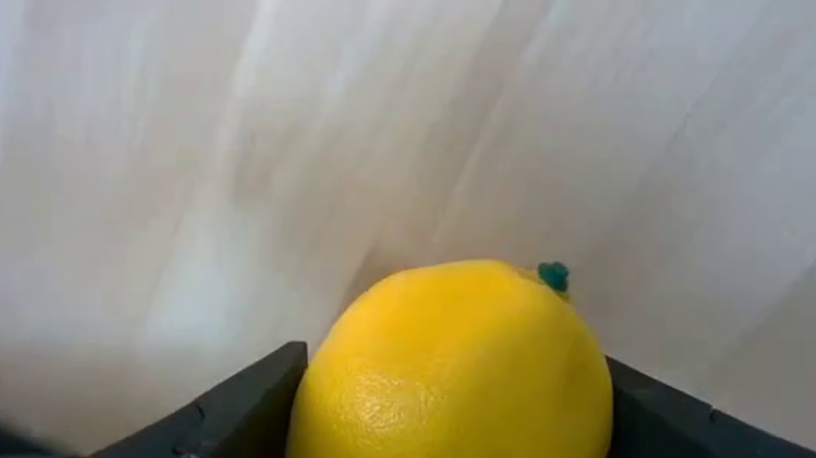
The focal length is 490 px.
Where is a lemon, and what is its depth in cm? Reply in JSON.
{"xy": [451, 437], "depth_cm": 6.9}
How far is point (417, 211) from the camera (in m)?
0.12
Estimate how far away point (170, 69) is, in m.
0.11
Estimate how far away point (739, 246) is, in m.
0.12
